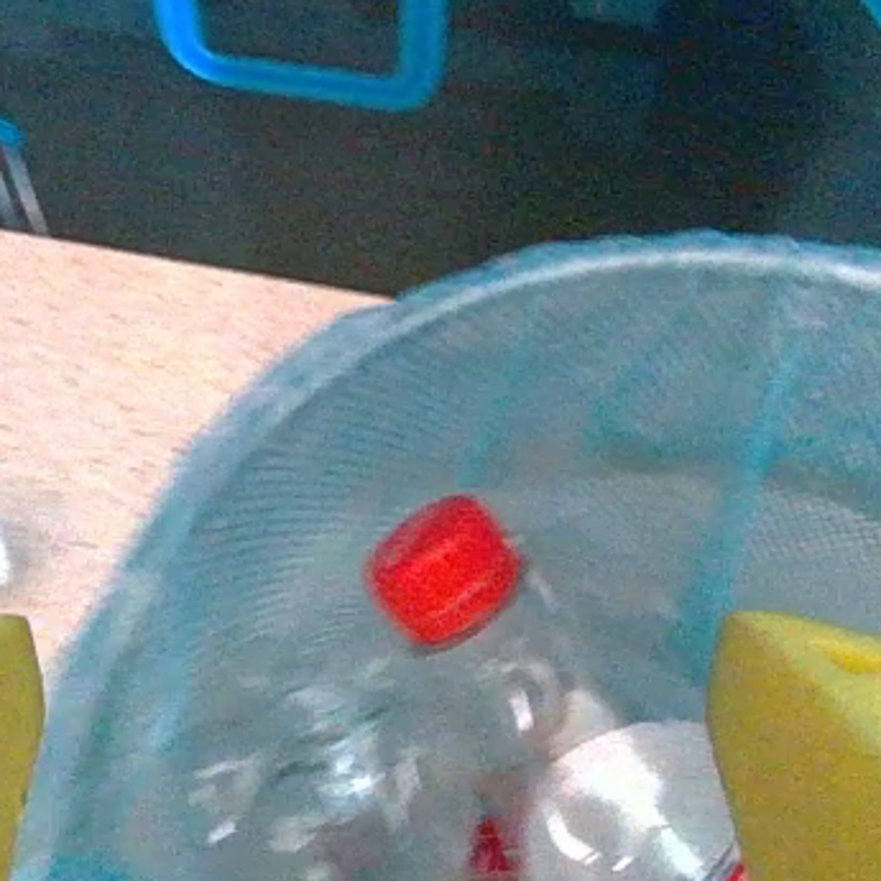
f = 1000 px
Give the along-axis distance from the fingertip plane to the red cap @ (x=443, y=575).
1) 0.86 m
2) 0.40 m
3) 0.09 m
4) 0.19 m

3) 0.09 m

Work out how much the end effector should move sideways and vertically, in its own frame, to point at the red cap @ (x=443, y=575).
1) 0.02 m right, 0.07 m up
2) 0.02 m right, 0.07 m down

2) 0.02 m right, 0.07 m down

